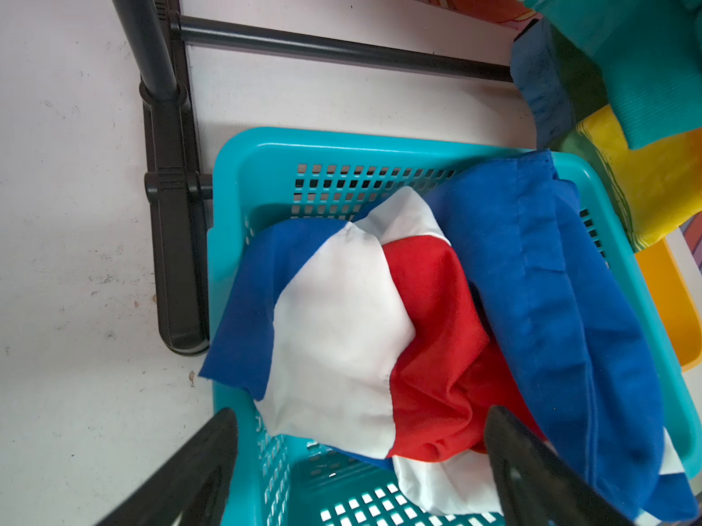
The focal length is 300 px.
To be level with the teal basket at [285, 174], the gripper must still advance 14.4cm.
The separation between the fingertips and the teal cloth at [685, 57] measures 25.2cm.
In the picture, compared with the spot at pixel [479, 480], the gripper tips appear higher.
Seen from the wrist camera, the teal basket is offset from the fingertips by 5.3cm to the left.
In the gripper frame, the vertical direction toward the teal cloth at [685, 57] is up.
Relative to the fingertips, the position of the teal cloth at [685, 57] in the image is higher.
